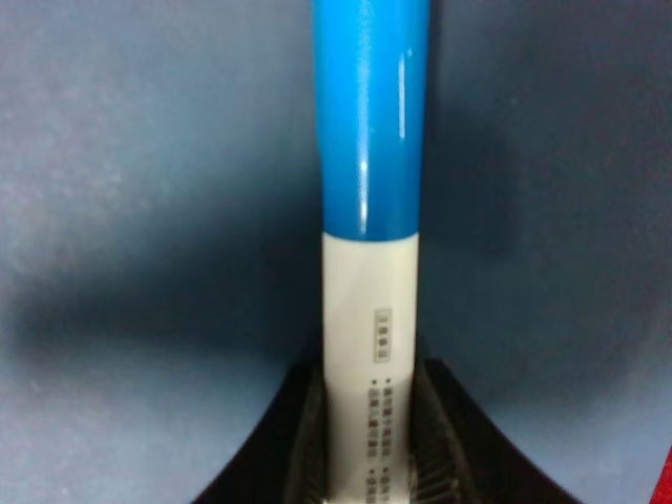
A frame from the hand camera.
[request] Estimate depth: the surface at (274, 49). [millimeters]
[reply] about 99 mm
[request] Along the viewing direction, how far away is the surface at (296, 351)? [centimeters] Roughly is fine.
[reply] about 11 cm
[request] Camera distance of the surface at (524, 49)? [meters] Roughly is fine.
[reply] about 0.11 m
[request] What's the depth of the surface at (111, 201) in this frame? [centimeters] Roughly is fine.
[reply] about 10 cm
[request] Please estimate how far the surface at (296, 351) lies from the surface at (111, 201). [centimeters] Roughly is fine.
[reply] about 4 cm
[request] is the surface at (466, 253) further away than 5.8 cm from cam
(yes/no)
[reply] yes
